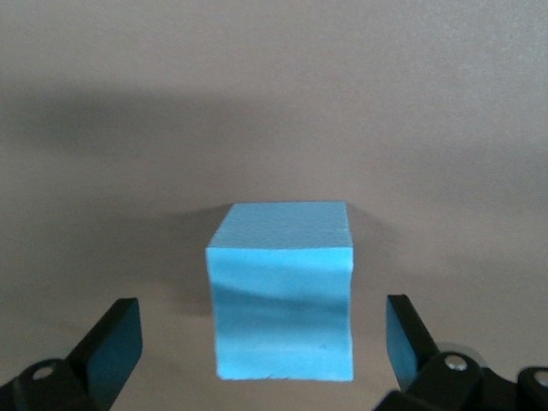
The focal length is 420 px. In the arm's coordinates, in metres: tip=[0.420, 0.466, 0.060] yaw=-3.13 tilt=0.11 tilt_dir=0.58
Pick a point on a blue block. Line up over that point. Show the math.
Blue block: pixel (281, 257)
Where the gripper would land: (264, 305)
Offset right in the picture ≈ 0.007 m
Offset up in the picture ≈ 0.022 m
Picture right, in the arm's axes = (cos(yaw), sin(yaw)) = (cos(-3.13), sin(-3.13)) = (-1.000, -0.012)
Picture up, in the arm's axes = (-sin(yaw), cos(yaw)) = (0.012, -1.000)
Move = offset right × picture right + offset up × picture up = 0.007 × (-1.000, -0.012) + 0.022 × (0.012, -1.000) = (-0.007, -0.022) m
New position = tip + move = (0.420, 0.466) + (-0.007, -0.022) = (0.413, 0.444) m
Length of the move = √((-0.007)² + (-0.022)²) = 0.023 m
Lined up before the move (within 0.02 m)? 0.023 ≥ 0.02, so no
